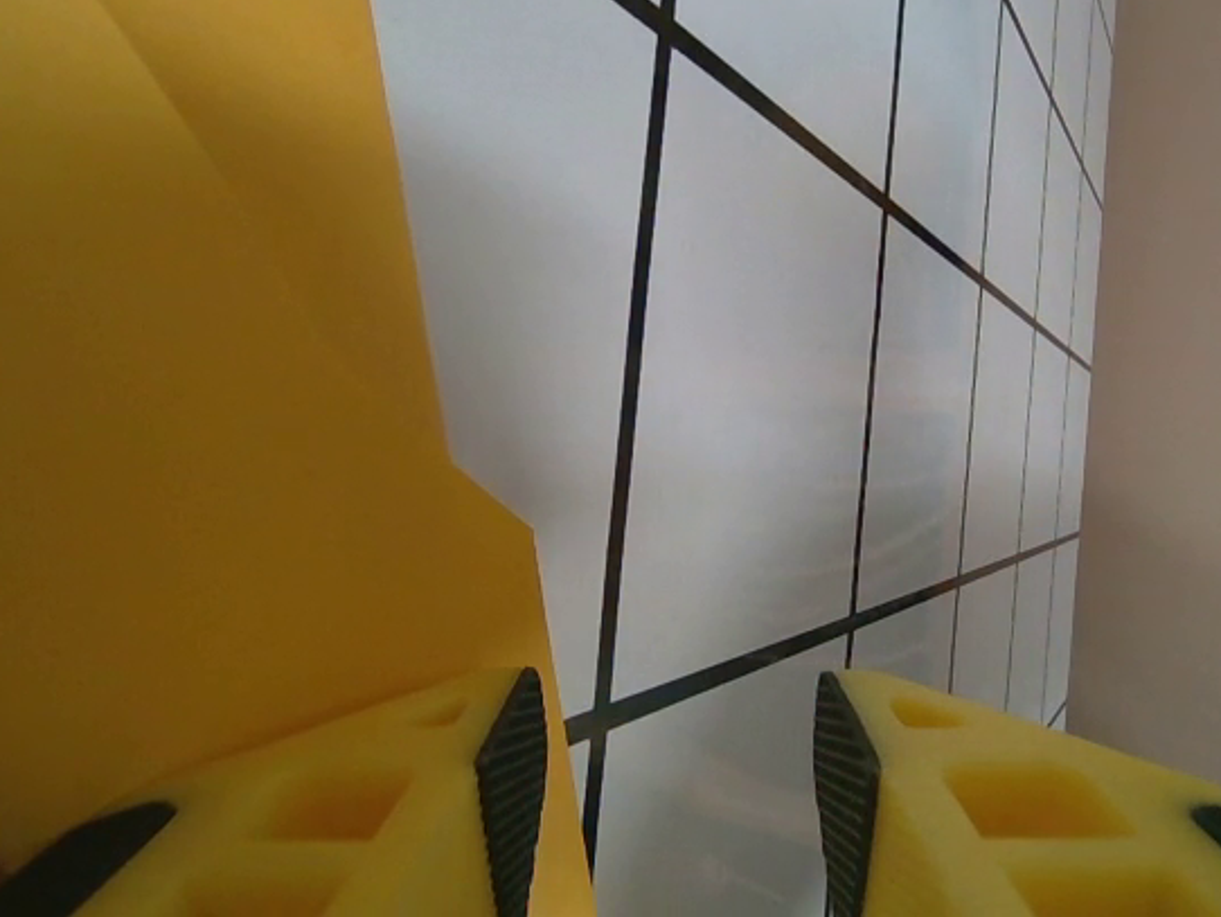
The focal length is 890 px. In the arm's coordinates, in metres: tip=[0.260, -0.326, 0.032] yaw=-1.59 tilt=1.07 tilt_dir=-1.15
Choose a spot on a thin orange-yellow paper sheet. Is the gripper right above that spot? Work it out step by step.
Thin orange-yellow paper sheet: at (226, 546)
Going straight down, the gripper lands at: (522, 666)
Error right in the picture ≈ -0.036 m
Error up in the picture ≈ 0.022 m
Picture right, in the arm's axes = (cos(yaw), sin(yaw)) = (cos(-1.59), sin(-1.59)) = (-0.019, -1.000)
Picture up, in the arm's axes = (-sin(yaw), cos(yaw)) = (1.000, -0.019)
Move = error right · picture right + error up · picture up = -0.036 · (-0.019, -1.000) + 0.022 · (1.000, -0.019) = (0.023, 0.036) m
Goal = tip + move = (0.260, -0.326) + (0.023, 0.036) = (0.283, -0.290) m
Distance to move = √(0.023² + 0.036²) = 0.043 m
Lined up (within 0.02 m)? 0.043 ≥ 0.02, so no
